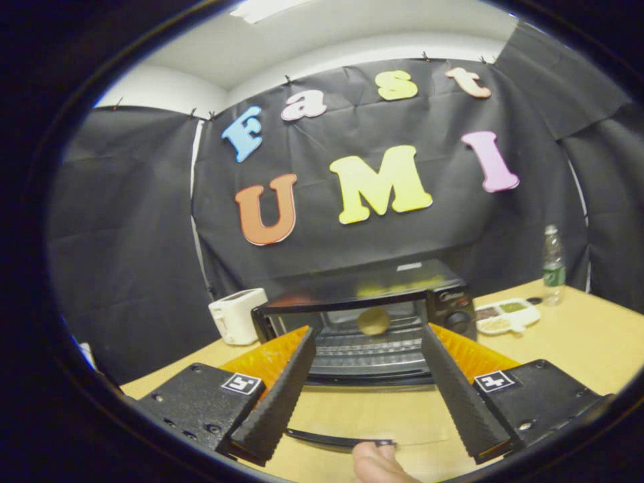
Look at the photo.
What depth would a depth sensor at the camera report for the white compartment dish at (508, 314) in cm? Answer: ~33.3 centimeters
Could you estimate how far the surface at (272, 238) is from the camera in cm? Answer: ~90.6 centimeters
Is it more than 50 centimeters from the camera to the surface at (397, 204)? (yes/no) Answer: yes
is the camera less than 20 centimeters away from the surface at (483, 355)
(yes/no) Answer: yes
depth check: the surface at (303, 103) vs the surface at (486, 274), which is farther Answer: the surface at (303, 103)
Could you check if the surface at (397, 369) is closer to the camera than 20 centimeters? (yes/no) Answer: no
